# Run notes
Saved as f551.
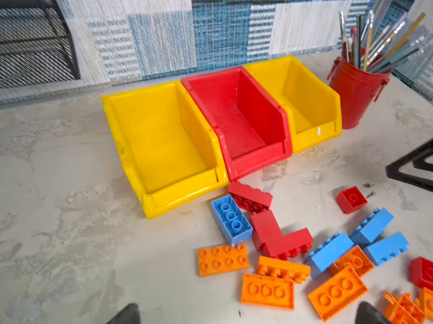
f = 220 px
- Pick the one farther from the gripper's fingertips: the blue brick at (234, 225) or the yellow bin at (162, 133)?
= yellow bin
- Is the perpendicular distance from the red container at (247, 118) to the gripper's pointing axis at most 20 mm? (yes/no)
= Yes
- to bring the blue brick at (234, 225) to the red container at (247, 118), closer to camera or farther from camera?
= farther
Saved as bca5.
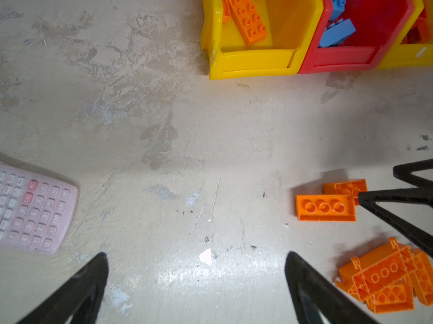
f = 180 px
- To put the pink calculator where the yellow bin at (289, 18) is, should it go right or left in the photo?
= right
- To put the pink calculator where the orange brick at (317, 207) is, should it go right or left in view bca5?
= right
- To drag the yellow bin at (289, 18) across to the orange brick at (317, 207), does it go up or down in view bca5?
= down
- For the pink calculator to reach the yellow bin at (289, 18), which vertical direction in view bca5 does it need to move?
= up
